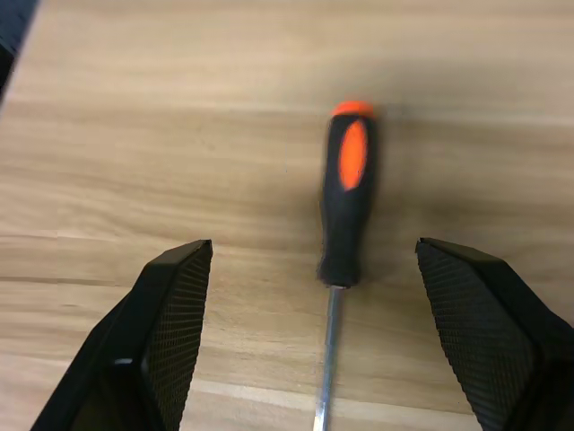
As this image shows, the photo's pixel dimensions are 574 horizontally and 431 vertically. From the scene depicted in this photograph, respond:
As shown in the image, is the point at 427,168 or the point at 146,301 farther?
the point at 427,168

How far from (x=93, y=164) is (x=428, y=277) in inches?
8.03

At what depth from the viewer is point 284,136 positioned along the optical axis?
20.2 centimetres

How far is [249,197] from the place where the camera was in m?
0.194

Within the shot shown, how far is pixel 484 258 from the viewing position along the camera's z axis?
7.8cm

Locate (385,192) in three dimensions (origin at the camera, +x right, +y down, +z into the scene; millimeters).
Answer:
(51, -13, 184)

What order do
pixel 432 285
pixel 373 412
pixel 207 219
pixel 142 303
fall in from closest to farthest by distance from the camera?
pixel 142 303 < pixel 432 285 < pixel 373 412 < pixel 207 219

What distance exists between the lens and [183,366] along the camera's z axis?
0.075 m

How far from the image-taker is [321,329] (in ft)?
0.560

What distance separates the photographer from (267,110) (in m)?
0.210

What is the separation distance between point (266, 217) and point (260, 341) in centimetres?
6.3

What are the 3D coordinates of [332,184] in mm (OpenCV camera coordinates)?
(21, -15, 166)

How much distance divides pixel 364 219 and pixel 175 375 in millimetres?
117

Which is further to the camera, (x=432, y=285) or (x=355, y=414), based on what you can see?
(x=355, y=414)

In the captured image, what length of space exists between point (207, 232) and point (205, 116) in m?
0.074

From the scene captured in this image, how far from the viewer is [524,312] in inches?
2.47

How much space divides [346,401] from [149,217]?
14.0cm

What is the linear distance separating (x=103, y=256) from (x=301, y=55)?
0.168 metres

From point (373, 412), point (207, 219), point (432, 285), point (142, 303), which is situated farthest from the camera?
point (207, 219)

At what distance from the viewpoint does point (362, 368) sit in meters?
0.164

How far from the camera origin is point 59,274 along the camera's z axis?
199mm

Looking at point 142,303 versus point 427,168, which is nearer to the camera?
point 142,303

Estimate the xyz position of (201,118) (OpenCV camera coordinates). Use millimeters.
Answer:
(-52, -60, 216)
